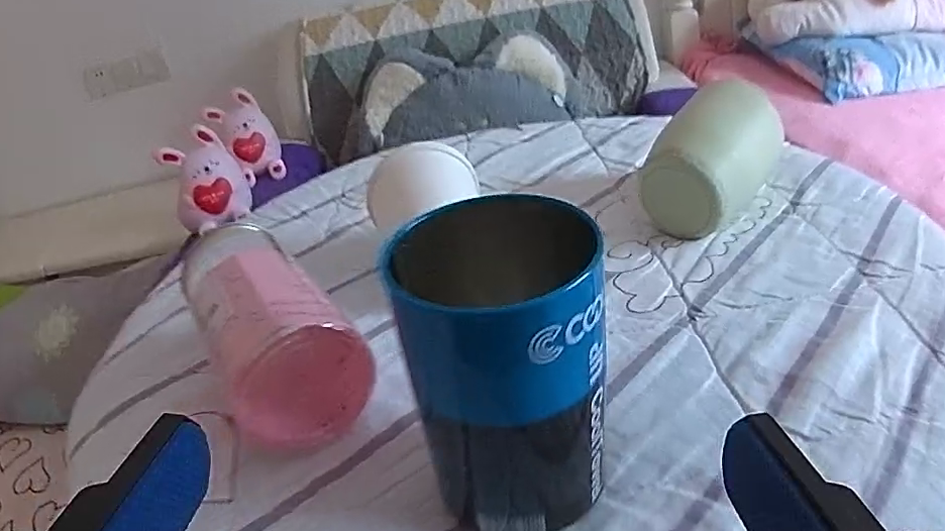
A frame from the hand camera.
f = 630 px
Edge to edge, how wide is the blue cup at [495, 284], in meters? Reply in plain English. Answer: About 0.057 metres.
Which of the blue cup at [495, 284] or the white paper cup at [416, 180] is the shorter distance from the camera? Reply in plain English. Answer: I'd say the blue cup.
